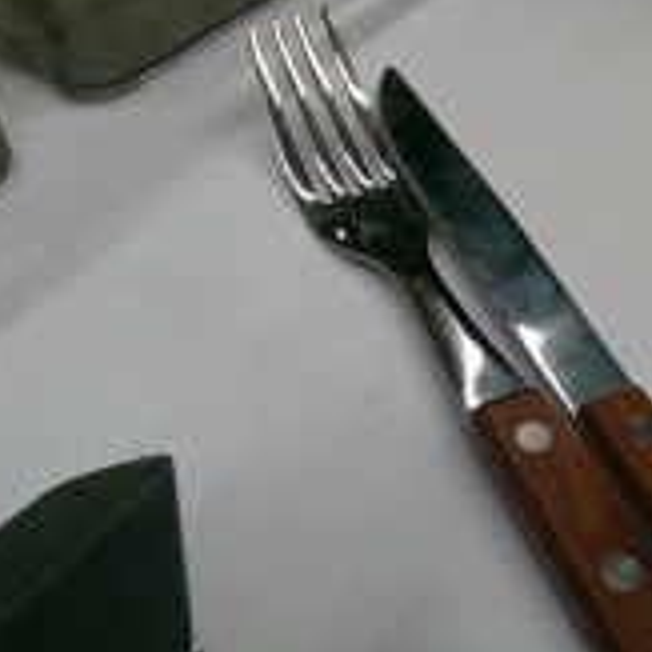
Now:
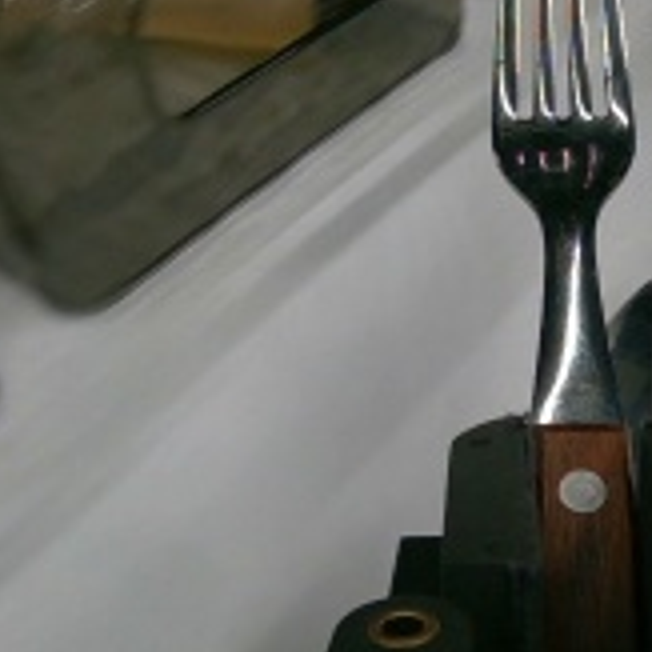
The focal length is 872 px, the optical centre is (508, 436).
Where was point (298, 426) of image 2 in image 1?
[311, 188]
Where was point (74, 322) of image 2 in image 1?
[88, 107]
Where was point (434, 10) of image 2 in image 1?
out of view
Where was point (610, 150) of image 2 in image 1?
moved
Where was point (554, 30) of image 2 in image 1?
out of view
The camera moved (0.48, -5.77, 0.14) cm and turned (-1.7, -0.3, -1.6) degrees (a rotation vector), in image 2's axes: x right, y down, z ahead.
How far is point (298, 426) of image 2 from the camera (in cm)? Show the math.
Match in image 1: (311, 188)
Lens distortion: small
Without the rotation = (311, 188) rotated by (1.7, 0.3, 1.6) degrees = (321, 155)
Parallax in y = 155 - 426 = -271 px
Pixels from centre = 155 - 436 = -281 px
Depth = (focal length · move down - pixels from centre · move ahead) / parallax = (872 · (-5.77) - (-281) · 0.14) / (-271) = (-5031.44 - (-39.34)) / (-271) = -4992.1 / (-271) = 18.4 cm
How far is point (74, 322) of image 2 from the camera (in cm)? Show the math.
Match in image 1: (88, 107)
Lens distortion: small
Without the rotation = (88, 107) rotated by (1.7, 0.3, 1.6) degrees = (98, 66)
Parallax in y = 66 - 322 = -256 px
Pixels from centre = 66 - 436 = -370 px
Depth = (focal length · move down - pixels from centre · move ahead) / parallax = (872 · (-5.77) - (-370) · 0.14) / (-256) = (-5031.44 - (-51.8)) / (-256) = -4979.64 / (-256) = 19.5 cm
